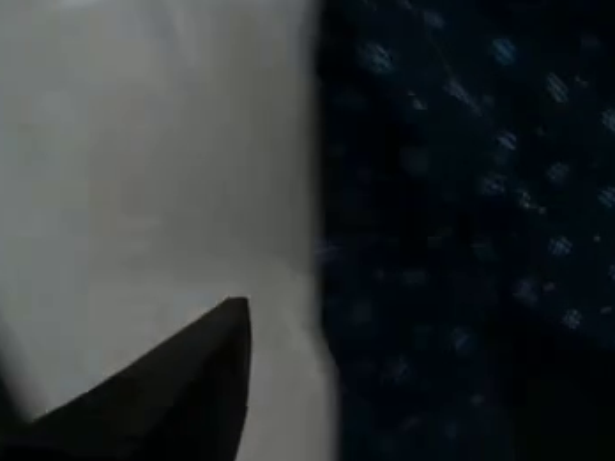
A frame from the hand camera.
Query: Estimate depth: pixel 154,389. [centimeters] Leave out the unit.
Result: 6.8
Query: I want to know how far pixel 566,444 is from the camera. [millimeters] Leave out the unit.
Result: 78
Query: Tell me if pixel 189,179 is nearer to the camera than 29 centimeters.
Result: Yes.
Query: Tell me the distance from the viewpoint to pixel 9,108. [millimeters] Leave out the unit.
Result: 133
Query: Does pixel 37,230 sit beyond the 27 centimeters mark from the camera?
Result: No.
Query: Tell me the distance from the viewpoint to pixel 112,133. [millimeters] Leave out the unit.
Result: 135
